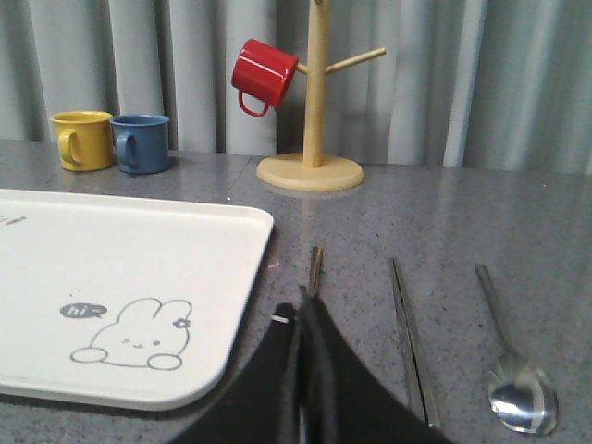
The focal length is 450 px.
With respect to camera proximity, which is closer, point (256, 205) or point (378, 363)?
point (378, 363)

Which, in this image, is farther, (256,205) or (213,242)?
(256,205)

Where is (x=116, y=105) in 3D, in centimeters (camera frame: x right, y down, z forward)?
(-28.9, -17.2, 74.9)

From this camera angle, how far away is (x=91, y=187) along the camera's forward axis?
555 mm

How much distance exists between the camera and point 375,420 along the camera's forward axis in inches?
2.58

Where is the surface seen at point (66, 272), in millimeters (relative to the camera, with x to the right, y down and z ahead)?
(-179, 48, 363)

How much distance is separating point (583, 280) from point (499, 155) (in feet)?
1.159

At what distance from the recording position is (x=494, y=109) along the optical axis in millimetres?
677

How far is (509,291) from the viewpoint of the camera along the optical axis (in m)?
0.366

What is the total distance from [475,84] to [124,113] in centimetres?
53.1

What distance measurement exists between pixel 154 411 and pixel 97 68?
61.4 centimetres

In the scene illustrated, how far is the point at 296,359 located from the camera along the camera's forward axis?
3.39 inches

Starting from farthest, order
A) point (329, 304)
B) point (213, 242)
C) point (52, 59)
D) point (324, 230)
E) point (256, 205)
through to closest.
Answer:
1. point (52, 59)
2. point (256, 205)
3. point (324, 230)
4. point (213, 242)
5. point (329, 304)

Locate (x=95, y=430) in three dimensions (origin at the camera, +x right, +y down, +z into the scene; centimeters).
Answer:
(-9.8, 10.9, 22.8)

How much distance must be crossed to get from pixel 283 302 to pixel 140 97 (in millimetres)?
498

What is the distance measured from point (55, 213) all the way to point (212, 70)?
339 millimetres

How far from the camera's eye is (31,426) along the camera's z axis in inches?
8.98

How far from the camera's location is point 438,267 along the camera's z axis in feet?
1.307

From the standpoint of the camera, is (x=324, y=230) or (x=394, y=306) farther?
(x=324, y=230)

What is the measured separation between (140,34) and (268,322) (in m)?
0.534

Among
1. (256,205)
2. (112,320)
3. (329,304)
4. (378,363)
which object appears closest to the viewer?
(378,363)

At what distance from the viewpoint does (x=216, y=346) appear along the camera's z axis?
28.6 cm

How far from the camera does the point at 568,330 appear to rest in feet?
1.051
